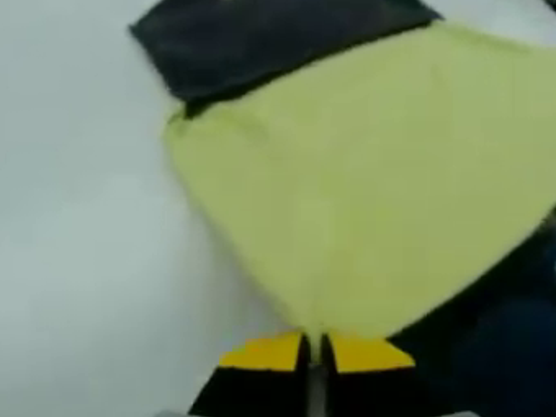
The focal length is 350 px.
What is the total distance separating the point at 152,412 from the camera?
8.24 inches

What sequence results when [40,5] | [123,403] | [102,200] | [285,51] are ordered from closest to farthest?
[123,403]
[102,200]
[285,51]
[40,5]

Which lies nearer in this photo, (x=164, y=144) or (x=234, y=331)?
(x=234, y=331)

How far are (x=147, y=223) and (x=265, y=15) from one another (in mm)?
230

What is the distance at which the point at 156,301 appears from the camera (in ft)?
0.777

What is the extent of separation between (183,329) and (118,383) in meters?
0.069

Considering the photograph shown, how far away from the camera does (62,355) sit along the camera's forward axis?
21.5 centimetres

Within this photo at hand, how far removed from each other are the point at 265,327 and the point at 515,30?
53.0cm

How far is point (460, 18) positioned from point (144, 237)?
460 millimetres

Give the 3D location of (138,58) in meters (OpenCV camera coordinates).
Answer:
(-0.145, -0.148, 0.308)

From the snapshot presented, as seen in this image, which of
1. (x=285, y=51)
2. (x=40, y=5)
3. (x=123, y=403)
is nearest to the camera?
(x=123, y=403)

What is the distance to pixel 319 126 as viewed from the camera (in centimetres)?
24.6

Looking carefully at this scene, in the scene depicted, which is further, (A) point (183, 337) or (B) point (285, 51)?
(B) point (285, 51)

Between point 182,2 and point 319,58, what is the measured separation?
17.1cm

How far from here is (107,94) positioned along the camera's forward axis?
29.2cm

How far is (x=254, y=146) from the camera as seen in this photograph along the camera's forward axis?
243mm

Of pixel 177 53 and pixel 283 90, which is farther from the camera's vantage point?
pixel 177 53

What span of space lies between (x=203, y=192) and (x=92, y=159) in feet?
0.387

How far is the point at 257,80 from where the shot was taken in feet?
0.929

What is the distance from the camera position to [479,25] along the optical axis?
0.374 m

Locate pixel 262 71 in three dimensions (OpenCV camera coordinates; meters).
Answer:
(-0.015, -0.118, 0.284)

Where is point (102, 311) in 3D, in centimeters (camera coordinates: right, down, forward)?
(-13.3, 7.8, 23.0)

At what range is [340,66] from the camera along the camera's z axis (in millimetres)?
285
